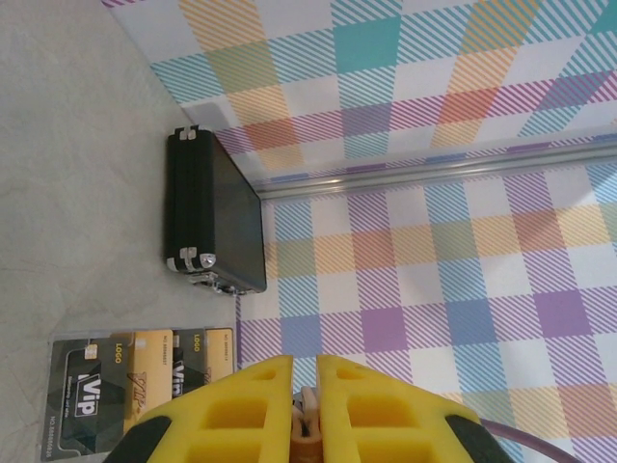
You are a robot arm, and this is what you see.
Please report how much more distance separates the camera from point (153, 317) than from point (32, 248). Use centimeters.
approx. 16.3 cm
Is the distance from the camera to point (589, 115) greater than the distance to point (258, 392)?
yes
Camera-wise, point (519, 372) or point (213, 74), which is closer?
point (213, 74)
